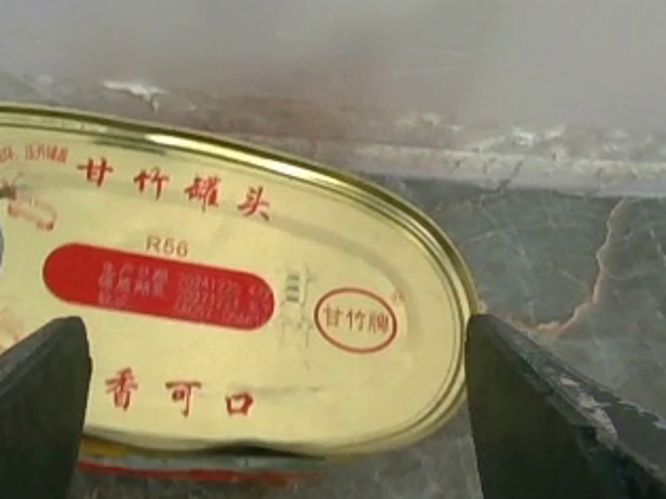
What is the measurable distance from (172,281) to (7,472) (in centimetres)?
8.0

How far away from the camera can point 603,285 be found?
271mm

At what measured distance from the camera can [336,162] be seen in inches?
9.73

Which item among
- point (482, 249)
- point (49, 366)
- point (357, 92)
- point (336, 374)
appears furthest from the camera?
point (482, 249)

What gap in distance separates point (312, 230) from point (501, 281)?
0.086m

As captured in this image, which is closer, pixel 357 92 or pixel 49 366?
pixel 49 366

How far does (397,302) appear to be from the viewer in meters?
0.194

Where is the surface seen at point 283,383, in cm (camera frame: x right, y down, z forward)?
(-1.1, 2.8, 17.8)

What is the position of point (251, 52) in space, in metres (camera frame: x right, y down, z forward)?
(-0.020, -0.047, 0.195)

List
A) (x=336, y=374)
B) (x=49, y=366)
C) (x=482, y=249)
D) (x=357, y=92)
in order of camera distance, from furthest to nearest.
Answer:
(x=482, y=249) → (x=357, y=92) → (x=336, y=374) → (x=49, y=366)

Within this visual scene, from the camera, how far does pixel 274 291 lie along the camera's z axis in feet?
0.608

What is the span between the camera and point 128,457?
172 millimetres

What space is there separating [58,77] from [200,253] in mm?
58

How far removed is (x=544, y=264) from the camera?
266 millimetres

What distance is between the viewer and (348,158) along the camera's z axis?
0.809 feet

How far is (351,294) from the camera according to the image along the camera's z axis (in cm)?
19.1

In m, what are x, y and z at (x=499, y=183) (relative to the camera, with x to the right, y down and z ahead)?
(0.054, -0.021, 0.271)

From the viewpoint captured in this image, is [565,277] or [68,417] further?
[565,277]

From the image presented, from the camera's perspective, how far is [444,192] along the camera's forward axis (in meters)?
0.263

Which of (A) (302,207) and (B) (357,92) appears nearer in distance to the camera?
(A) (302,207)

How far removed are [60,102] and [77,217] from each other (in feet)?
0.145

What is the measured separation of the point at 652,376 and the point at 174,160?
0.547ft

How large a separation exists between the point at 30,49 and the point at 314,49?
2.61 inches
